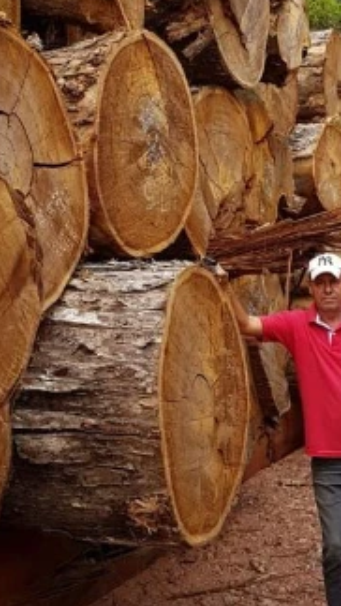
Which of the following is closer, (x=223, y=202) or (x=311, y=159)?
(x=223, y=202)

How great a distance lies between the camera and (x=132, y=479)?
3021mm

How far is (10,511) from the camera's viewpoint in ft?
10.4

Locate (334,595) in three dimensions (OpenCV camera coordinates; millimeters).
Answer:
(562, 1000, 3589)

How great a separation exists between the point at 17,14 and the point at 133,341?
4.65ft

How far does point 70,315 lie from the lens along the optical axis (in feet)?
10.4

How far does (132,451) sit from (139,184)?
1.04 metres

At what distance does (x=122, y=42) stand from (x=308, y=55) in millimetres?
3543

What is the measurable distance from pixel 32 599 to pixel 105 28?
209 cm

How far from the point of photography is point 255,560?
4.36 metres

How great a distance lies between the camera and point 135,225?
3598 mm

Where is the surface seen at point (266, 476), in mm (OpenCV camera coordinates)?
(503, 897, 5420)

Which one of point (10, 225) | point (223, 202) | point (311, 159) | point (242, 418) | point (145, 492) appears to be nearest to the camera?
point (10, 225)

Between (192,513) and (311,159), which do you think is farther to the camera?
(311,159)

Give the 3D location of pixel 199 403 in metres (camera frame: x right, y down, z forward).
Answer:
(0.09, 0.32, 3.34)

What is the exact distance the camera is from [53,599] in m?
3.75

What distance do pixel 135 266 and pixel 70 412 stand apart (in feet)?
1.85

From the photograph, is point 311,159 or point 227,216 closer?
point 227,216

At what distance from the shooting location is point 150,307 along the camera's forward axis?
3105mm

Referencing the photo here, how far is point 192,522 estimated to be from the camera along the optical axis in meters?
3.23

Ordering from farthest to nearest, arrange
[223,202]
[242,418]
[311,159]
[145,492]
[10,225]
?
[311,159]
[223,202]
[242,418]
[145,492]
[10,225]

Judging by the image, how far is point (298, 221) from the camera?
16.4 feet

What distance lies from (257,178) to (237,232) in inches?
20.7
